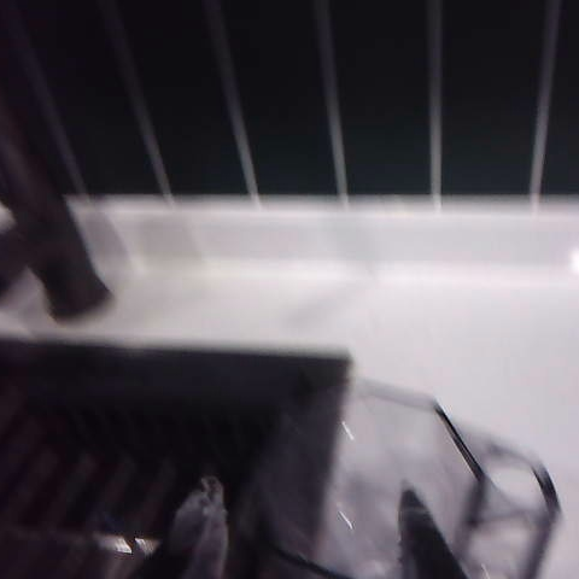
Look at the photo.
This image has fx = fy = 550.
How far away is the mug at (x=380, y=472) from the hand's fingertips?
approx 22.4 cm
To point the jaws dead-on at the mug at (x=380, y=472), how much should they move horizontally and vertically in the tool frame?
The sideways and vertical offset from the gripper's axis to the mug at (x=380, y=472) is 1.6 cm right and 16.8 cm down.
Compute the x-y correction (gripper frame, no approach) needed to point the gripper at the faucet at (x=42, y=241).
Move the gripper 22.8 cm left and 9.8 cm down.
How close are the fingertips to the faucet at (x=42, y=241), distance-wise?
I estimate 38.2 cm.
